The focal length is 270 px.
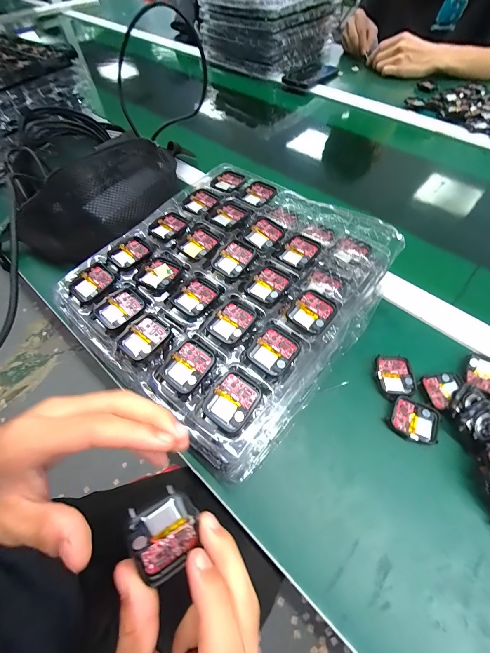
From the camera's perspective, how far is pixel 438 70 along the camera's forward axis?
66.8cm

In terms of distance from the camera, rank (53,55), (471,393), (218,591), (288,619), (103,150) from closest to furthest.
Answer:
1. (218,591)
2. (471,393)
3. (103,150)
4. (53,55)
5. (288,619)

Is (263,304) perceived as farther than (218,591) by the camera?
Yes

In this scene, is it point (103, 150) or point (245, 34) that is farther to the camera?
point (245, 34)

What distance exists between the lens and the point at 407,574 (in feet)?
0.726

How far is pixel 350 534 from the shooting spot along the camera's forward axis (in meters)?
0.239

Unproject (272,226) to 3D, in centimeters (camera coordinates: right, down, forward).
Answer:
(3.2, -11.6, 31.9)

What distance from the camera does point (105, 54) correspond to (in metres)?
1.262

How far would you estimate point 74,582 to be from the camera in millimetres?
290

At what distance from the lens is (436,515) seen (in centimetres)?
24.0

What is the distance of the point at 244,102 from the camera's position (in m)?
0.816

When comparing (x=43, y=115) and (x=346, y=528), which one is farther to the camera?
(x=43, y=115)

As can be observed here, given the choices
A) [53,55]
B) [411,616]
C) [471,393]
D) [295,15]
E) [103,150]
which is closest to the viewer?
[411,616]

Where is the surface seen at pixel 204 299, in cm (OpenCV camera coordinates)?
(-4.1, -2.7, 27.7)

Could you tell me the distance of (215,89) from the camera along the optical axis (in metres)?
0.838

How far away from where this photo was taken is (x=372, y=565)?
0.226 m

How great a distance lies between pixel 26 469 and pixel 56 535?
0.127 feet

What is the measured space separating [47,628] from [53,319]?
118.9 cm

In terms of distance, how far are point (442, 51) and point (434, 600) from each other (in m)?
1.022

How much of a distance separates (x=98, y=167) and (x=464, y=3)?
108.3cm

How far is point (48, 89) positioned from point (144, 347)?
54.4 cm

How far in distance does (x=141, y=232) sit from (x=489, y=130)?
69.5cm

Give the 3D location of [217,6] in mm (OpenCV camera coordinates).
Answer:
(-71, -819, 699)
